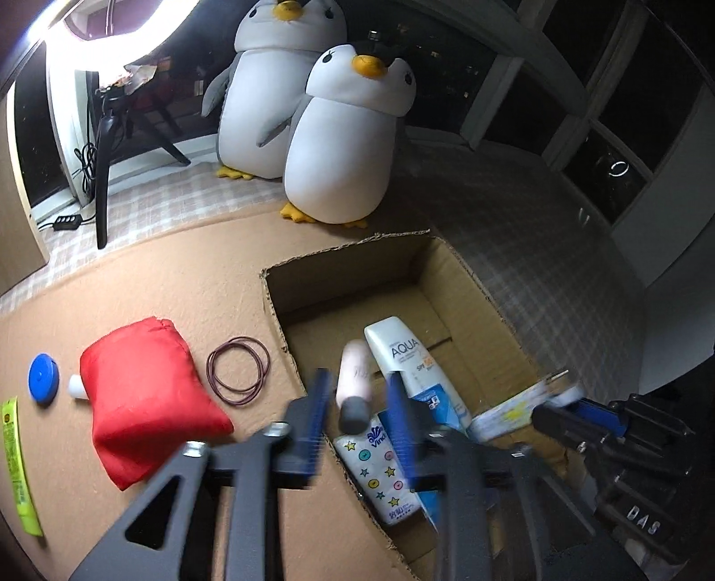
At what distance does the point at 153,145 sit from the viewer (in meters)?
0.29

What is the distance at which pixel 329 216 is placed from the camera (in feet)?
0.96

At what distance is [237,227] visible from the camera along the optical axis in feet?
0.93

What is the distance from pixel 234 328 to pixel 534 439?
0.29 m

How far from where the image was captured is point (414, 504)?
14.7 centimetres

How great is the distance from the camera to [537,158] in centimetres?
91.5

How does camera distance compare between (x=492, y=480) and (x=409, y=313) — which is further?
(x=409, y=313)

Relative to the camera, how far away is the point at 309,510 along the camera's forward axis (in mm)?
160

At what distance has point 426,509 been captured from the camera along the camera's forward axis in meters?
0.14

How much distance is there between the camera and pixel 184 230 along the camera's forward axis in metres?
0.26

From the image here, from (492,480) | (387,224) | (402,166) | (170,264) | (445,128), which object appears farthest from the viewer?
(445,128)

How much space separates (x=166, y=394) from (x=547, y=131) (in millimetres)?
1415

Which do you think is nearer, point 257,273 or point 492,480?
point 492,480

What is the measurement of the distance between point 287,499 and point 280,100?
14.84 inches

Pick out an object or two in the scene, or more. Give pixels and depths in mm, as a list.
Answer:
- pink bottle (354, 380): 117 mm
- cardboard box (483, 297): 229 mm

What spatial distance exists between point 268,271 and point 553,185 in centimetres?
108.5

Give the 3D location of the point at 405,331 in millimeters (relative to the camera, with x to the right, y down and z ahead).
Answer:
(39, 23, 230)

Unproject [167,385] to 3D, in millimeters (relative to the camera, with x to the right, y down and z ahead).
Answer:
(-126, 53, 144)
